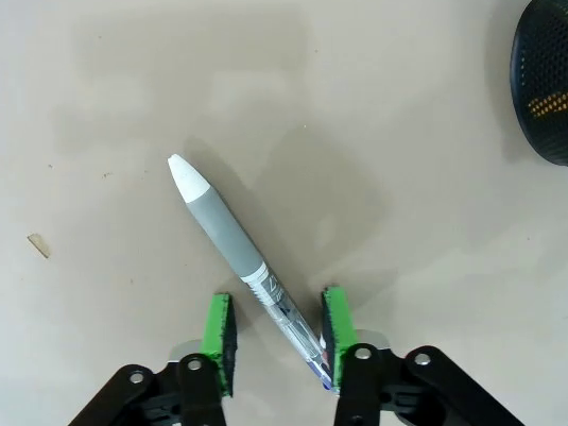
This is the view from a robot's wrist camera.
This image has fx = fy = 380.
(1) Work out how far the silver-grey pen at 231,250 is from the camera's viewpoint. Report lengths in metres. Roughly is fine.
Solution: approximately 0.14m
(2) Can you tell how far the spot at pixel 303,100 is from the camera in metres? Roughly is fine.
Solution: approximately 0.13m
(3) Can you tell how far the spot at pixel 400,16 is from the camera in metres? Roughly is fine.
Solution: approximately 0.12m
